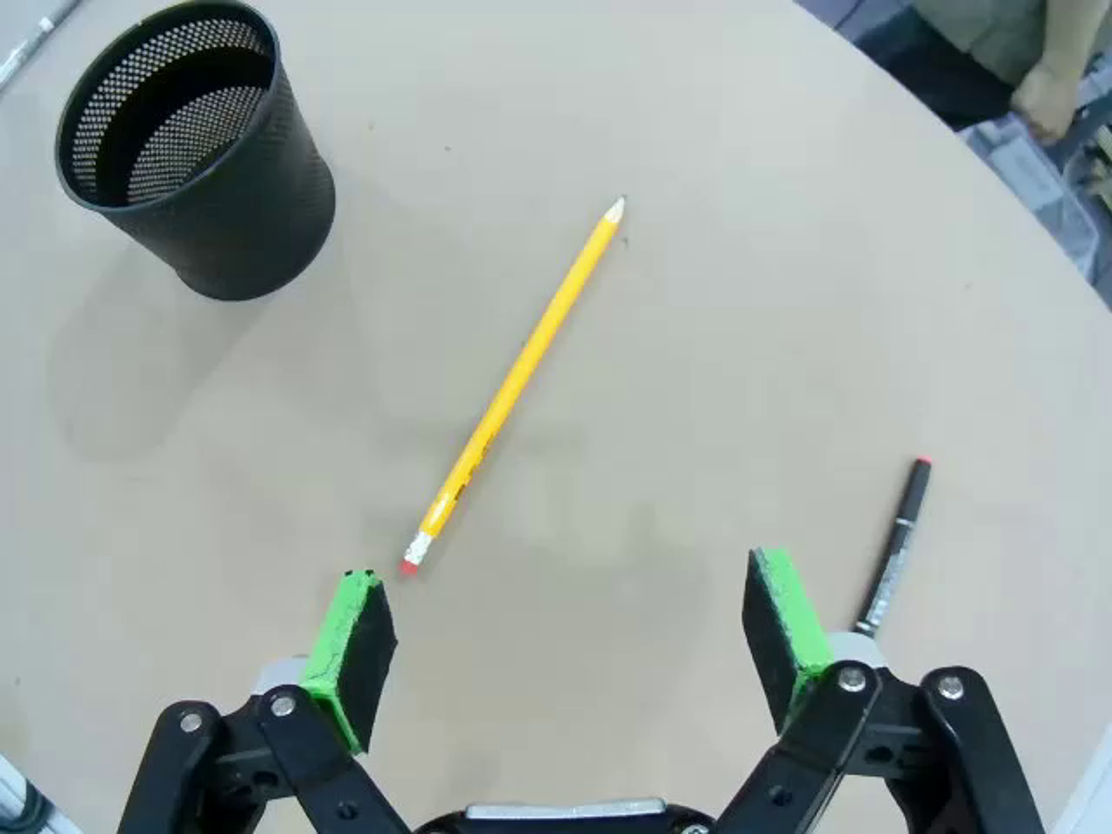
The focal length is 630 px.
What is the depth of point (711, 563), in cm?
25.4
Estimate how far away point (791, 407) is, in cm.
26.5
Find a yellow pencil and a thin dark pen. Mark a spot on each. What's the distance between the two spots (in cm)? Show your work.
Yellow pencil: pixel (516, 388), depth ≈ 24.7 cm
Thin dark pen: pixel (890, 544), depth ≈ 26.5 cm
Gap across the image ≈ 18.5 cm
Depth gap = 26.5 − 24.7 = 1.8 cm
Distance = √(gap across the image² + depth gap²) = √(18.5² + 1.8²) = 18.6 cm
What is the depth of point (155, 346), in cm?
22.8
